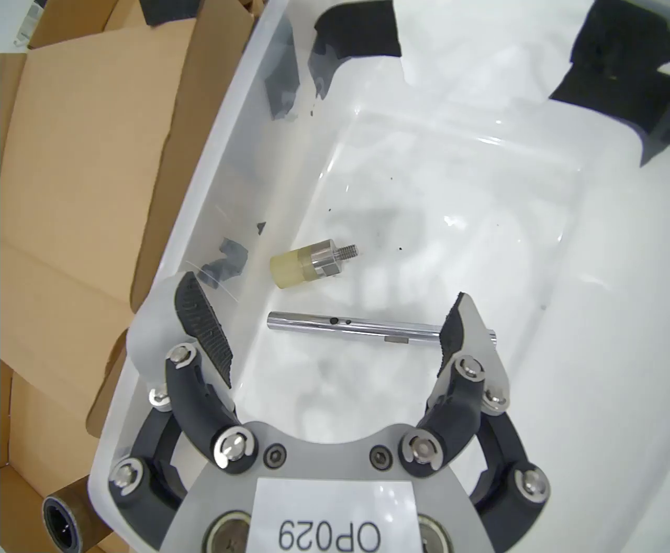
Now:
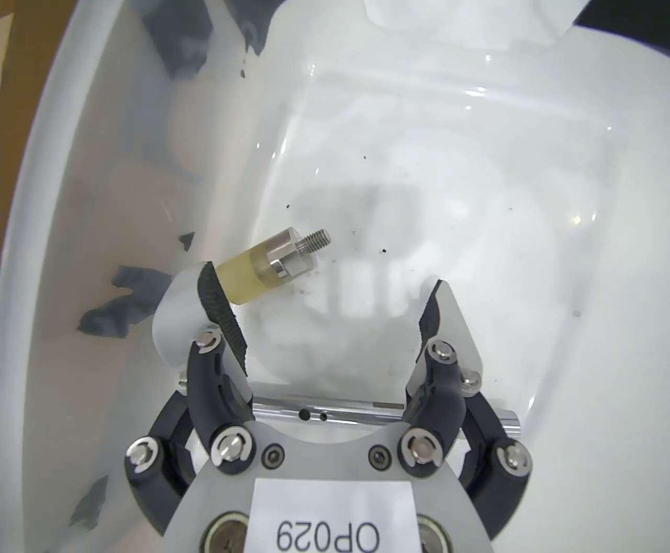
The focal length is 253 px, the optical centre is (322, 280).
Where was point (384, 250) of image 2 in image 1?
[400, 248]
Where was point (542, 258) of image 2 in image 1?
[518, 263]
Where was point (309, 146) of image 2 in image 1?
[350, 167]
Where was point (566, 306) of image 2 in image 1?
[535, 301]
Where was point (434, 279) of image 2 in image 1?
[436, 273]
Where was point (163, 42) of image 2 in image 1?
[272, 94]
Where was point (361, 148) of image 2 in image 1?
[389, 172]
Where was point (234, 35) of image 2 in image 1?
[310, 87]
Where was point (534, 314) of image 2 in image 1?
[509, 305]
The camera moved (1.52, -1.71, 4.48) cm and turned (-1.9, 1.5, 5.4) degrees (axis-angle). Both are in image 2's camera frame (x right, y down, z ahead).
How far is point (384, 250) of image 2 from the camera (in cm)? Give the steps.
Match in image 1: (400, 248)
Lens distortion: small
With the camera's turn undone = (400, 248) rotated by (1.9, -1.5, -5.4) degrees = (389, 233)
Parallax in y = 233 - 250 = -17 px
Pixels from centre = 233 - 280 = -47 px
Depth = (focal length * move down - pixels from centre * move ahead) / parallax = (253 * (-1.71) - (-47) * 4.48) / (-17) = (-432.63 - (-210.56)) / (-17) = -222.07 / (-17) = 13.1 cm
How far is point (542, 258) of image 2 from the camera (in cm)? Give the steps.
Match in image 1: (518, 263)
Lens distortion: too large to triangulate
Depth ~ 11.7 cm
